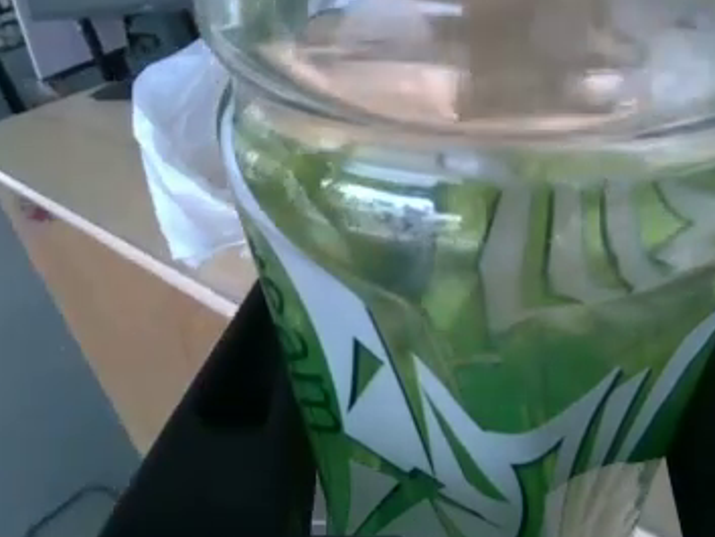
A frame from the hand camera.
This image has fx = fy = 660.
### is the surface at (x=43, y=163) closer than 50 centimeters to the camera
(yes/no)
no

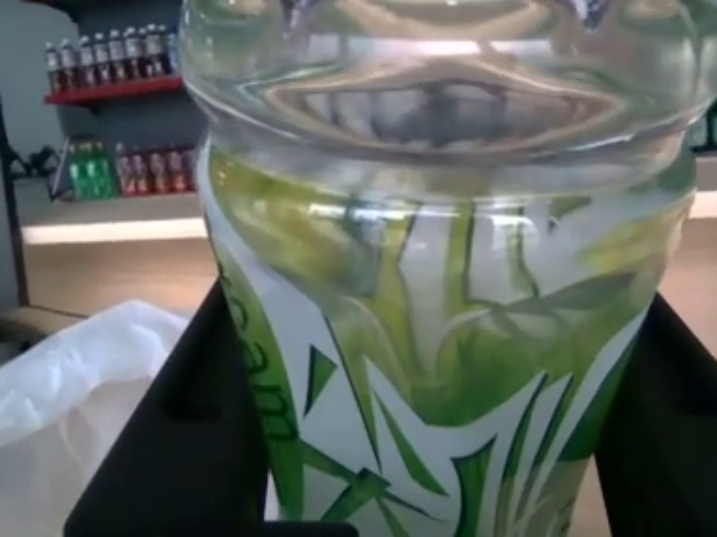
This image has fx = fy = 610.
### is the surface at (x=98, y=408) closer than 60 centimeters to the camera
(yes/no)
yes

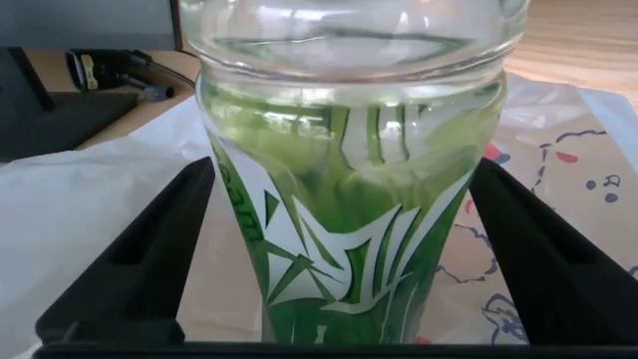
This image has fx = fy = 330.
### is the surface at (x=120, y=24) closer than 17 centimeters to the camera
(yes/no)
no

